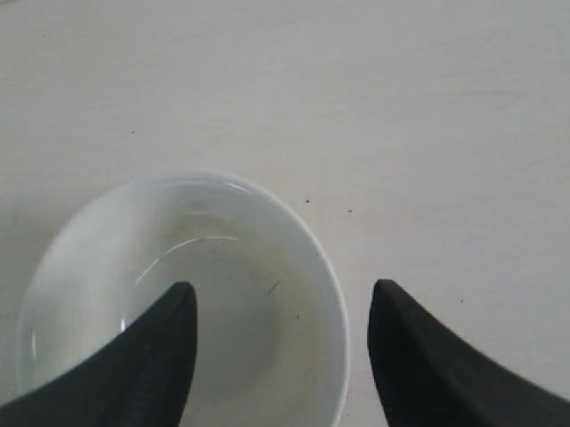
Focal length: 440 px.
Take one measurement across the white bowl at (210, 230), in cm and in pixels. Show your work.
Physical size ≈ 12.1 cm
Edges: (25, 299), (342, 299)
Apparent size = 342 − 25 = 317 px
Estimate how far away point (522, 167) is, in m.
0.19
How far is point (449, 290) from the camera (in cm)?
19.2
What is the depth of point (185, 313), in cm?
10.3
